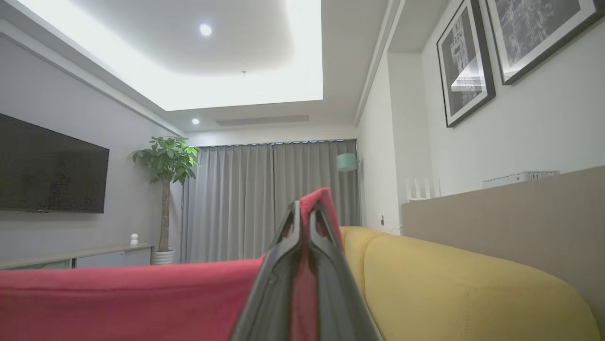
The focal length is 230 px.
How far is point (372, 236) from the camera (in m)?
1.60
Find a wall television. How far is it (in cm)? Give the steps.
Pixel: (47, 166)
Edges: (50, 211), (54, 131)
Apparent size = √((54 - 50)² + (211 - 131)²) = 80 px
Real size ≈ 69.8 cm
Depth = focal length · real size / apparent size = 230 · 69.8 / 80 = 200.7 cm
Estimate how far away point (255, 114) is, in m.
3.50
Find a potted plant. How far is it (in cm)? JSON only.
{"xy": [166, 160], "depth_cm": 304.1}
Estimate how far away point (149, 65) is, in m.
2.49
